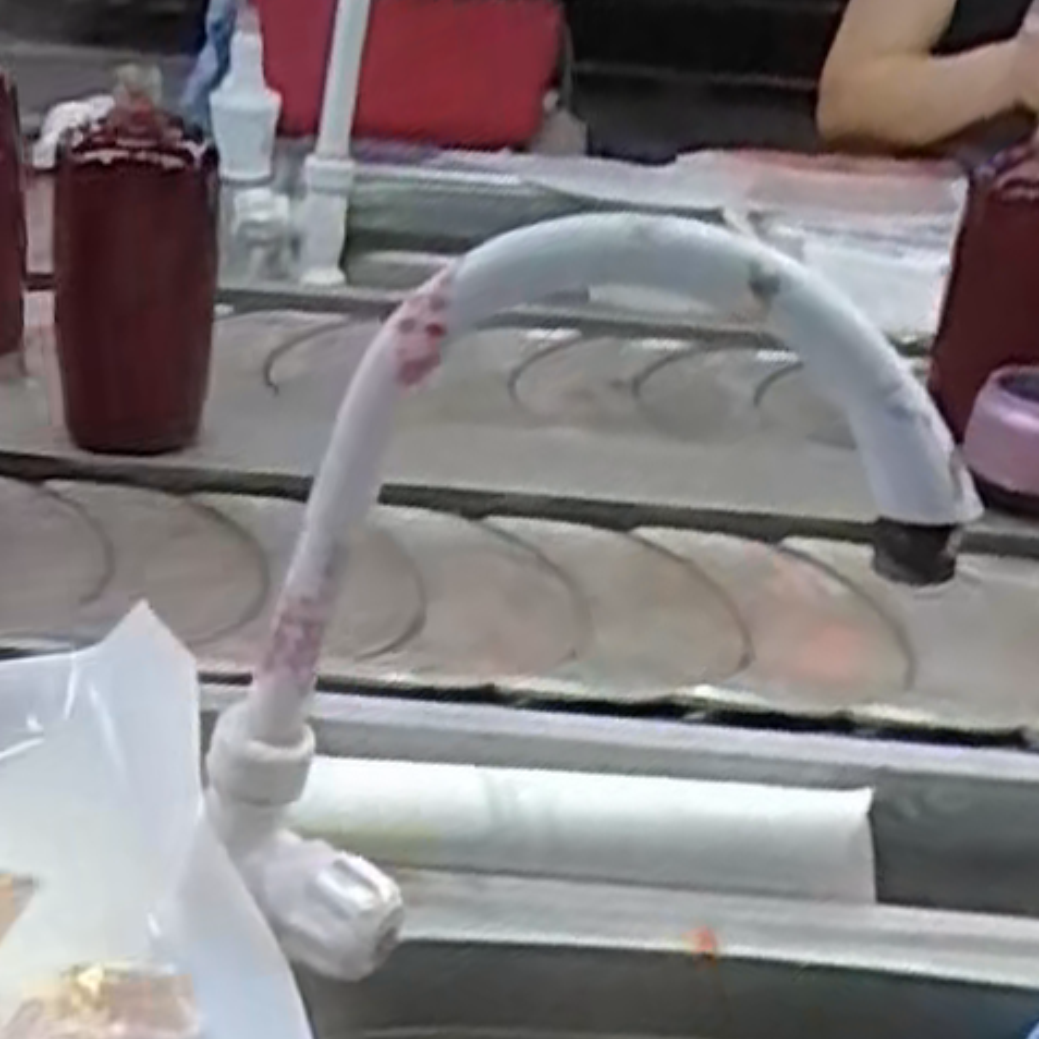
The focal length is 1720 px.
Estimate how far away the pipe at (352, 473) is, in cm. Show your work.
Opposite edges: (213, 742), (956, 444)
Physical span ≈ 24.9 cm
Span in the image = √((956 − 213)² + (742 − 444)²) = 801 px
Depth = focal length × physical span / span in the image = 1720 × 24.9 / 801 = 53.5 cm
